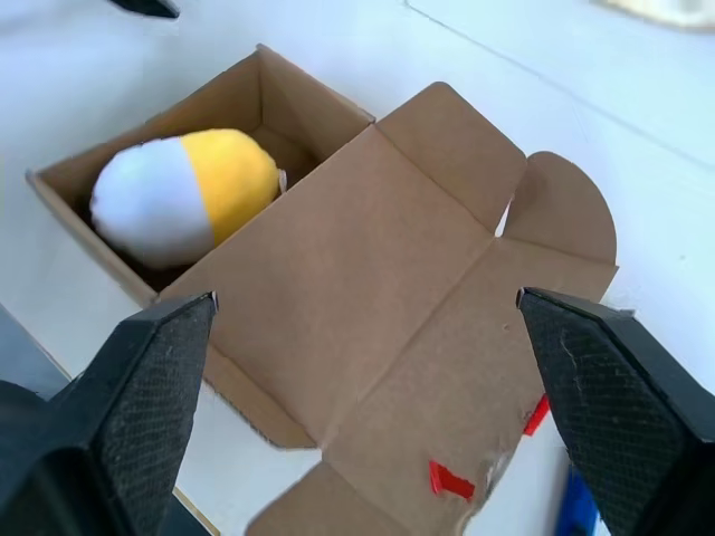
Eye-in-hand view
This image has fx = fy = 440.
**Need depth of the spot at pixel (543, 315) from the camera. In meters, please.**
0.092 meters

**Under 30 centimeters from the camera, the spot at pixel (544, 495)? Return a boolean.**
True

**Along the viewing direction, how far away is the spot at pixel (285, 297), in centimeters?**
20.3 centimeters

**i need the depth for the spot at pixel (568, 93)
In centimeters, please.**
37.7 centimeters

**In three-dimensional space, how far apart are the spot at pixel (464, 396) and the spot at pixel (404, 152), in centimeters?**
13.5 centimeters

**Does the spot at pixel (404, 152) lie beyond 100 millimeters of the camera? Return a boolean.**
True

